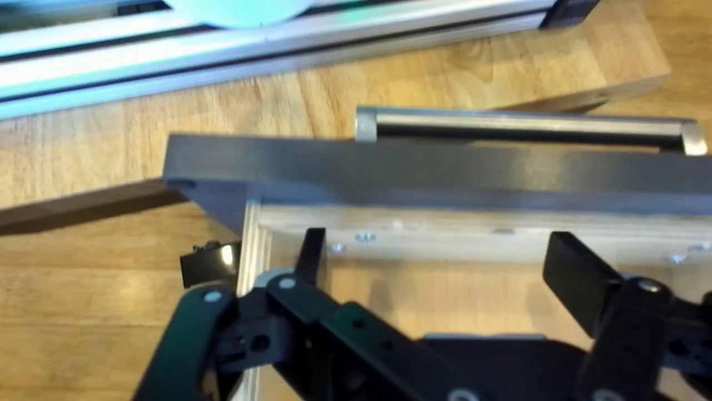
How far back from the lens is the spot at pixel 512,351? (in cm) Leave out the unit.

9.2

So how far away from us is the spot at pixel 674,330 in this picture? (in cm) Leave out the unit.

11.0

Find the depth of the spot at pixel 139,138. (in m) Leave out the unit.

0.287

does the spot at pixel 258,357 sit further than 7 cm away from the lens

yes

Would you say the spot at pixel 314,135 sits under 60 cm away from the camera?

yes

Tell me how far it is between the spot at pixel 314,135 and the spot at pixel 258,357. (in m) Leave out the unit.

0.198

